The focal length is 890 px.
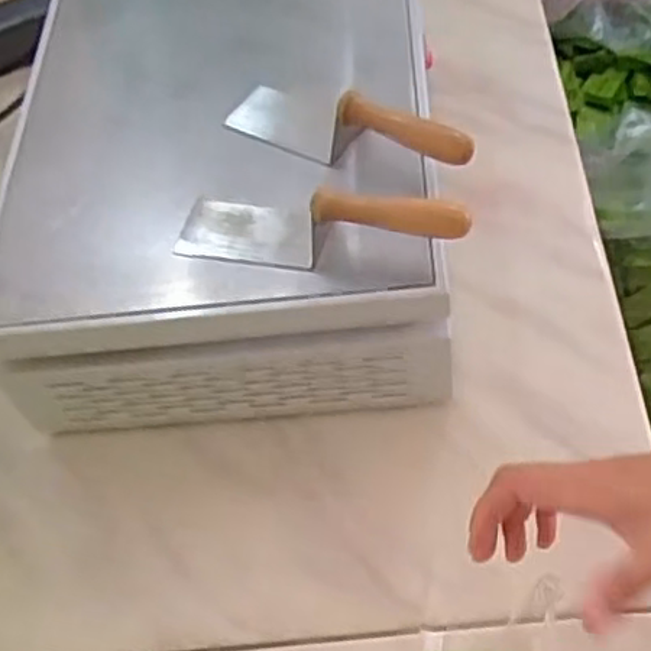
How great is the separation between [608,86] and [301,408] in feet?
3.340

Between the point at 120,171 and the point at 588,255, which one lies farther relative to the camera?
the point at 588,255

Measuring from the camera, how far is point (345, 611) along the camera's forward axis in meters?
0.580

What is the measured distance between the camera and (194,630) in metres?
0.588

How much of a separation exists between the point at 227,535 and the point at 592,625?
31.1cm

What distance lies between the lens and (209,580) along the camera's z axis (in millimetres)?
606

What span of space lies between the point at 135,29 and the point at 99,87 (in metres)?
0.086

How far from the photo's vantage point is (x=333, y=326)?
576 millimetres

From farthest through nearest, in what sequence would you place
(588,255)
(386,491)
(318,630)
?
(588,255), (386,491), (318,630)

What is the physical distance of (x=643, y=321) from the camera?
49.56 inches

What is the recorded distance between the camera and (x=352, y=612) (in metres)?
0.579

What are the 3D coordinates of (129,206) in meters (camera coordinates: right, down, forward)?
(-0.137, -0.083, 0.643)

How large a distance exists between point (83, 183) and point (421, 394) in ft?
0.927

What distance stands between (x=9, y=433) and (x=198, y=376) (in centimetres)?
18.0

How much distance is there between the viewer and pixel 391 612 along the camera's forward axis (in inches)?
22.60

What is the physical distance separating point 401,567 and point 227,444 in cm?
16.0

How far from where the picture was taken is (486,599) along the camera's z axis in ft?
1.863

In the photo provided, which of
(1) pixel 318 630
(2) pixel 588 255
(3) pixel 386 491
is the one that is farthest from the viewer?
(2) pixel 588 255

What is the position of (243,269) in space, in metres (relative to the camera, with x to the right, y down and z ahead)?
(-0.053, -0.036, 0.588)

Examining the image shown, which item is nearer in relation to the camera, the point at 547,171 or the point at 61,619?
the point at 61,619

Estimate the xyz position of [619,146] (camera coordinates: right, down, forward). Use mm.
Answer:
(382, -232, 1147)

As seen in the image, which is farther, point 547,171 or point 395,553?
point 547,171

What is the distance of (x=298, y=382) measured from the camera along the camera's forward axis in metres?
0.626
